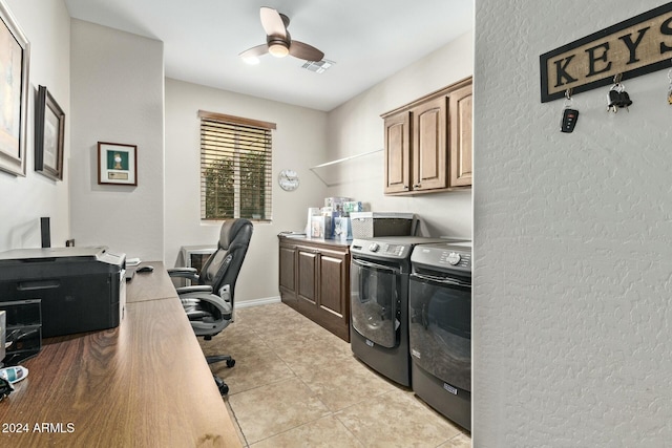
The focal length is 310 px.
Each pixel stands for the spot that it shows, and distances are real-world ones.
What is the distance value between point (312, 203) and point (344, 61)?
6.41ft

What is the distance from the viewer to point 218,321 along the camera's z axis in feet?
6.67

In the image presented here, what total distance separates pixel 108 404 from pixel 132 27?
303cm

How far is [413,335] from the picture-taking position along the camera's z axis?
2.02 metres

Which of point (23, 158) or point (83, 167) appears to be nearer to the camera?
point (23, 158)

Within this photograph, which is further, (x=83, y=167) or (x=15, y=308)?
(x=83, y=167)

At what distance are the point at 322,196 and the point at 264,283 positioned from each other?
1.49 meters

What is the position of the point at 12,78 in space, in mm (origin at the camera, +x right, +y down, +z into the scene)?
(-1343, -605, 1306)

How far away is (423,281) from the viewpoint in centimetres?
193

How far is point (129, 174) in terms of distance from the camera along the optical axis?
8.66 feet

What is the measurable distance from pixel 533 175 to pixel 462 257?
80 centimetres

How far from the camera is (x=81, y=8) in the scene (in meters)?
2.35

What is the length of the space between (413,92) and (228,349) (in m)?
3.04

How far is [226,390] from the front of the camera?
203 cm

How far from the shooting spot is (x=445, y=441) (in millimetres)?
1669

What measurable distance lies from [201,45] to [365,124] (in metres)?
1.93

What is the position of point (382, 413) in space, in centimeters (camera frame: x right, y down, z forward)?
(28, 114, 189)

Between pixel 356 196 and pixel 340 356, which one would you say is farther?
pixel 356 196

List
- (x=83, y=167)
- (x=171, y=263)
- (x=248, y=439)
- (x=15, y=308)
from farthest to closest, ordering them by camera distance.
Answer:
(x=171, y=263), (x=83, y=167), (x=248, y=439), (x=15, y=308)

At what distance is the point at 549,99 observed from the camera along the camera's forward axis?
36.9 inches

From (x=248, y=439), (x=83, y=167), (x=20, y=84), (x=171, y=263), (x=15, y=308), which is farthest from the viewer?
(x=171, y=263)

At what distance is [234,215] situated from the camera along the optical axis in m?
3.98

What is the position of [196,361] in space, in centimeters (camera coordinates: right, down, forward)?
(-36, 36, 81)
